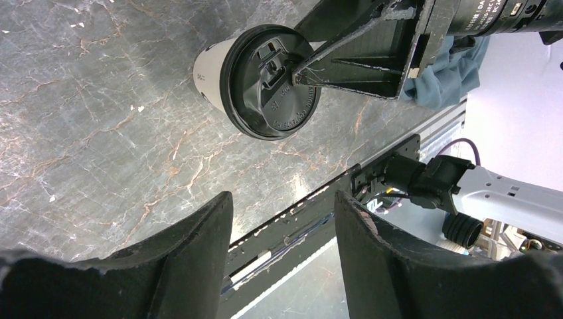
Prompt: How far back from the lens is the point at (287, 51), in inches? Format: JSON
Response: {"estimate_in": 8}

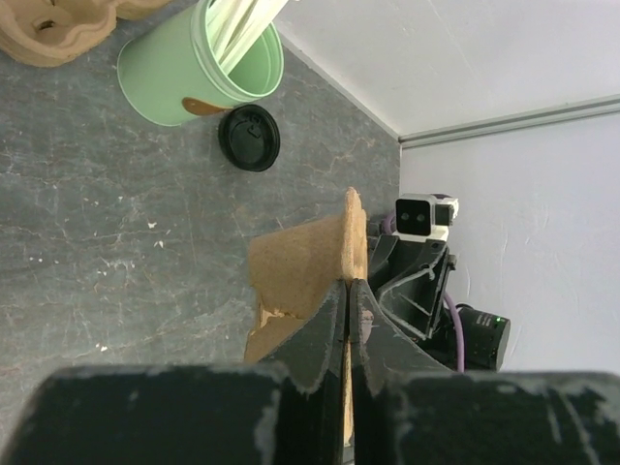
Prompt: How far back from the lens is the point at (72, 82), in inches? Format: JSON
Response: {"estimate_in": 18}

